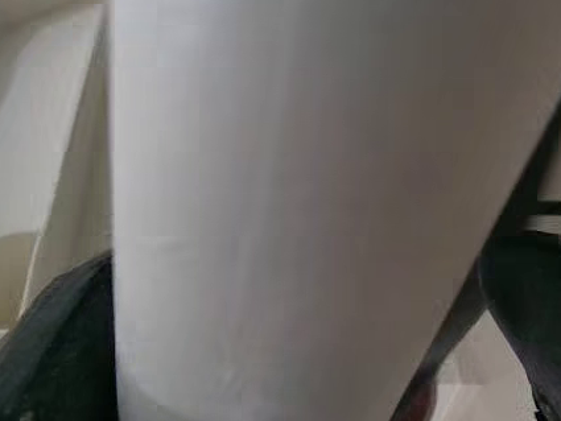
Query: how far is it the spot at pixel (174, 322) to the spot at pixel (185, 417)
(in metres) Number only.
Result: 0.014
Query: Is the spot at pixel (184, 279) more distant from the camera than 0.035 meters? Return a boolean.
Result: True
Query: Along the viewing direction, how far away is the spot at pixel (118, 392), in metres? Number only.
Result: 0.074
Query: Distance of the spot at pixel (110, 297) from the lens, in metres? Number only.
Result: 0.072
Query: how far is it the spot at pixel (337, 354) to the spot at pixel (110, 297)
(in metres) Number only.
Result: 0.032
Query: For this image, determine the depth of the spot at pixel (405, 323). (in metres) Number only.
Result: 0.064
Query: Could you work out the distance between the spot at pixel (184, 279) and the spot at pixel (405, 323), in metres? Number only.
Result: 0.027
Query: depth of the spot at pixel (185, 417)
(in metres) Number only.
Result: 0.066
